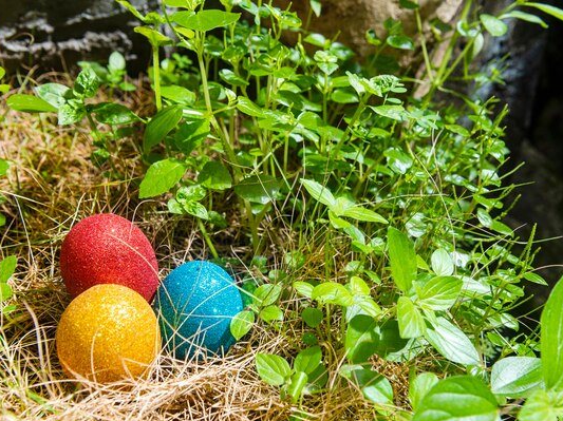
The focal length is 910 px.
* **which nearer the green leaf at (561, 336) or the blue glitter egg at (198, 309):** the green leaf
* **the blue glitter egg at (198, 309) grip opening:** 42 millimeters
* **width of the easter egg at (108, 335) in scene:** 45 millimeters
